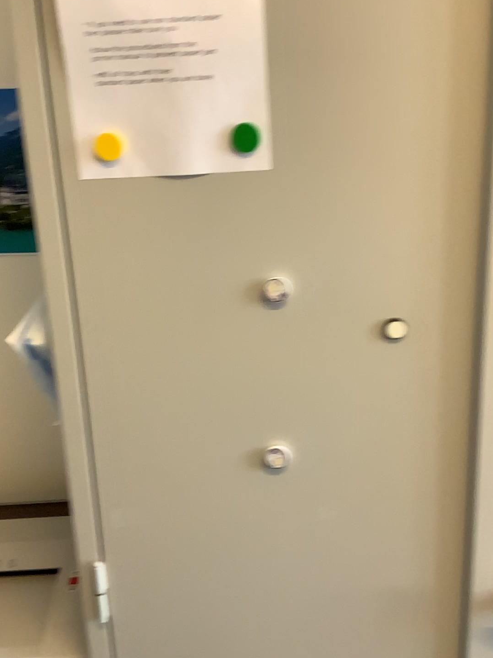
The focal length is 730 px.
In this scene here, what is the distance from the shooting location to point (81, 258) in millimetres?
837

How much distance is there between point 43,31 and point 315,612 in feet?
2.56

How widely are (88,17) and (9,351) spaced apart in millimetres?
817

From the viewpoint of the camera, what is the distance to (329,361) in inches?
34.1

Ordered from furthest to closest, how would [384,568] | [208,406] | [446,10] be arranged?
[384,568] > [208,406] > [446,10]

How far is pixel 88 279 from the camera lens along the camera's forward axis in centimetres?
85

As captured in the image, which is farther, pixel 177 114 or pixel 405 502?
pixel 405 502

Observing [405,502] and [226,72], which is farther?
[405,502]

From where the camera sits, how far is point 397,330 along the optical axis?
84 centimetres

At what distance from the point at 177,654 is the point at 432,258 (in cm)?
63

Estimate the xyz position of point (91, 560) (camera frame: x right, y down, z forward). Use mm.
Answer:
(-201, 301, 966)

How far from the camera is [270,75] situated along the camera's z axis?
768 mm

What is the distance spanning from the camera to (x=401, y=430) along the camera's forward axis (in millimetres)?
889

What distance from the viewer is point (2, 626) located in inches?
43.9

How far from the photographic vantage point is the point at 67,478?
3.09 feet

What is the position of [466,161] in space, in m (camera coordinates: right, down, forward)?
(0.24, -0.18, 0.77)

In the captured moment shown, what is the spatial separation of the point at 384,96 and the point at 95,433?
20.5 inches

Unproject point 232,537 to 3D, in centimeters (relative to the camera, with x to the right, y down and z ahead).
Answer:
(-2, 27, 95)

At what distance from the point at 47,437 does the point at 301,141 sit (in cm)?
93

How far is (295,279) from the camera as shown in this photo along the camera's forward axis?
0.83 metres

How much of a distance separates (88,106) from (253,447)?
44 cm

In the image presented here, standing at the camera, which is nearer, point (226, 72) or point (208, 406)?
point (226, 72)

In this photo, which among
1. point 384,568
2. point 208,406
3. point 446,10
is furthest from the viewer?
point 384,568
